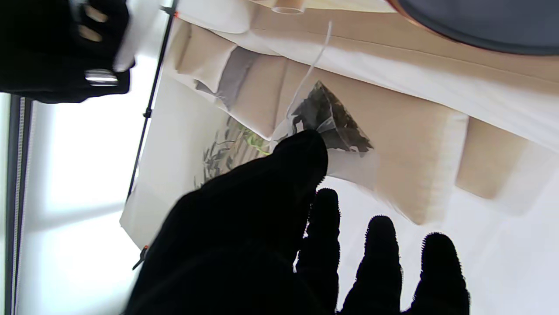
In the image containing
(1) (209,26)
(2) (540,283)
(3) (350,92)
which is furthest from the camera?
(1) (209,26)

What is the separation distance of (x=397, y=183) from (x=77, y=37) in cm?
48.0

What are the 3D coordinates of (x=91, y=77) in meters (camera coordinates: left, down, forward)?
(0.148, -0.062, 0.179)

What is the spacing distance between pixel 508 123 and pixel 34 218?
1.64 metres

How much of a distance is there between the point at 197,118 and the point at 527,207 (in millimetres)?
847

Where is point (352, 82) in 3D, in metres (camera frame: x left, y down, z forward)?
(-0.153, -0.174, 0.551)

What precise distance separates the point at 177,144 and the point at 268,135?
0.39 m

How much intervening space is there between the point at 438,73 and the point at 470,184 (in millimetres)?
203

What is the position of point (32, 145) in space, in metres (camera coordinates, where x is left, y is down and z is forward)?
(0.973, -0.051, 0.897)

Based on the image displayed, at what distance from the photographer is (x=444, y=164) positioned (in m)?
0.43

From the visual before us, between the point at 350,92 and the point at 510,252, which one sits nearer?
the point at 510,252

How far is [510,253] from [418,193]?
16.0 cm

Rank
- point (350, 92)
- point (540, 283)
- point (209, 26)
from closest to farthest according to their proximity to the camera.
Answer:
point (540, 283) < point (350, 92) < point (209, 26)

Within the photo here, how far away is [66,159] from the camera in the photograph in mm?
1029

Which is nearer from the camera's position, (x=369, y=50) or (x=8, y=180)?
(x=369, y=50)

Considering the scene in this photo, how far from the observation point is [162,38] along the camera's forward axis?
0.95m

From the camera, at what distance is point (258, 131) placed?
0.66 metres

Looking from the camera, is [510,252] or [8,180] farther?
[8,180]

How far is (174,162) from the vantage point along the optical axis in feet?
2.79

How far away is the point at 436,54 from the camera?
0.43 meters

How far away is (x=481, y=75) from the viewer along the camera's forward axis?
15.65 inches

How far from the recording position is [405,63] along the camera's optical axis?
44.9 cm

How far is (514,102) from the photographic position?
38.1 centimetres
